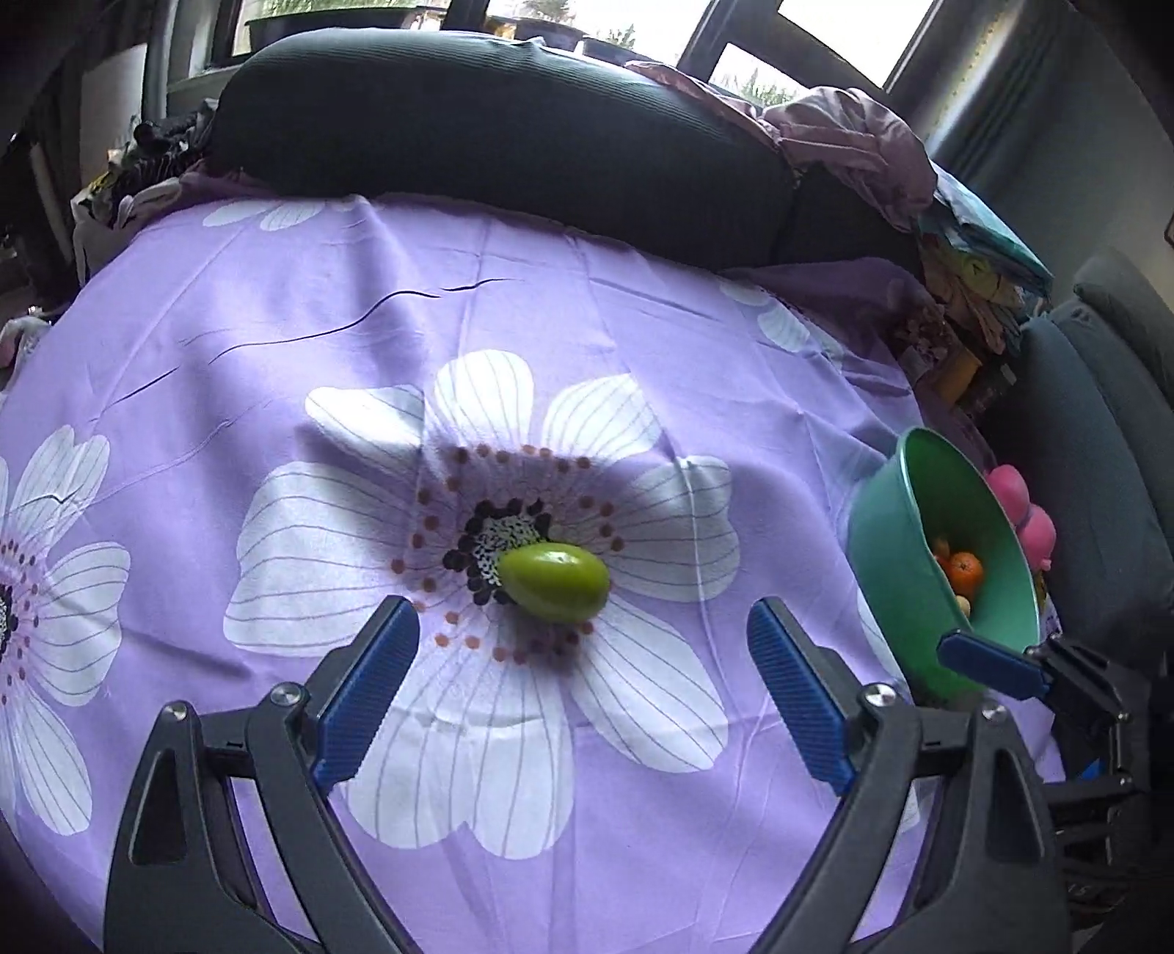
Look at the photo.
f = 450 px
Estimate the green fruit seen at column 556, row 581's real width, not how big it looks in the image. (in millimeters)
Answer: I'd say 44 mm.
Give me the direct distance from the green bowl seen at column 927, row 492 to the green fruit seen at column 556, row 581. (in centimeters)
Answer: I'd say 33.1 cm.
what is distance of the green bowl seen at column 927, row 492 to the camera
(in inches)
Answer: 12.0 in or so.
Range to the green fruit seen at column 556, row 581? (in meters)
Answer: The depth is 0.172 m.
